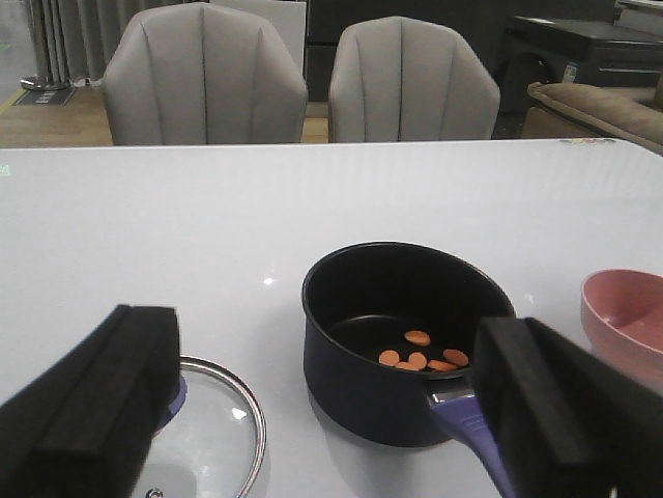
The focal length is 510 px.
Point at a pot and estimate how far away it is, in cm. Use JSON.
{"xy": [369, 293], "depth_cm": 50.6}
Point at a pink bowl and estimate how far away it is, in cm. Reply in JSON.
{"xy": [623, 300], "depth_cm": 52.8}
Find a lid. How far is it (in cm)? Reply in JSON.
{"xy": [208, 451], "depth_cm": 37.8}
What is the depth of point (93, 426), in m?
0.072
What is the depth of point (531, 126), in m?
1.892
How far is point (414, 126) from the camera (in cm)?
144.6
